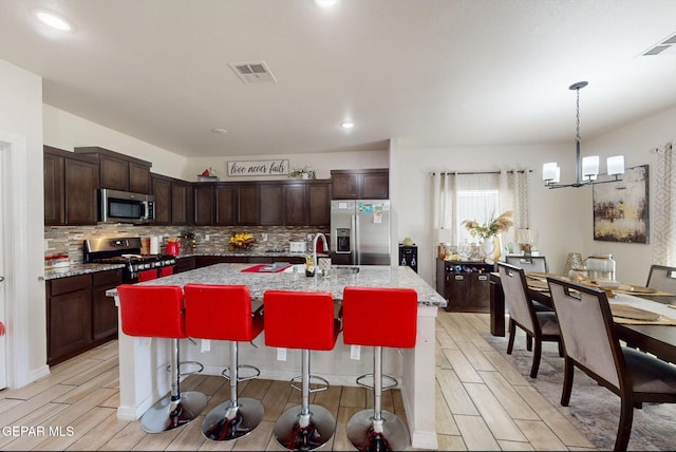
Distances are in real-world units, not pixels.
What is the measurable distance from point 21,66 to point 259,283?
8.82ft

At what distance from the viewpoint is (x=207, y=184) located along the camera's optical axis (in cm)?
511

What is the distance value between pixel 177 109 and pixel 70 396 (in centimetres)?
282

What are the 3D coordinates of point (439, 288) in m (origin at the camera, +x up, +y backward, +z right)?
(-1.02, -4.66, 1.65)

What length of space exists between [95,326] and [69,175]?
1597 millimetres

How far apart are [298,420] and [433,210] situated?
395 centimetres

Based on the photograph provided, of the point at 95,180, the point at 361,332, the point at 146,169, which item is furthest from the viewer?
the point at 146,169

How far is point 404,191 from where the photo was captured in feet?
16.6

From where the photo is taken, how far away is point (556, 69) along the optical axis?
2414mm

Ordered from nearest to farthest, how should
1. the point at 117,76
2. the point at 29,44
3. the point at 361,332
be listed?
1. the point at 361,332
2. the point at 29,44
3. the point at 117,76

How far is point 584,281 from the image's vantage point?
8.51 ft

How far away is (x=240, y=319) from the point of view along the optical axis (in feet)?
5.64

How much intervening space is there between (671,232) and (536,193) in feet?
5.58

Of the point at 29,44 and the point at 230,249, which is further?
the point at 230,249

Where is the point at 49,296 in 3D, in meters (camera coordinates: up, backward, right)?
(-0.63, -2.59, -2.60)

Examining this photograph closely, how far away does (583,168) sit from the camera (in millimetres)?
2734

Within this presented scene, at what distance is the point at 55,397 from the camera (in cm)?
219

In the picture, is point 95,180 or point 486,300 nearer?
point 95,180

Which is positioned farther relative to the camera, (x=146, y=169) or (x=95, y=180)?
(x=146, y=169)

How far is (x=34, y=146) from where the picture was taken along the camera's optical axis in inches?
98.0

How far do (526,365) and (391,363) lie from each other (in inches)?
55.7

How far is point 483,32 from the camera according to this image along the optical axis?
1952 mm

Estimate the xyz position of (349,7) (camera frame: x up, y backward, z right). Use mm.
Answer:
(1318, -1735, 67)
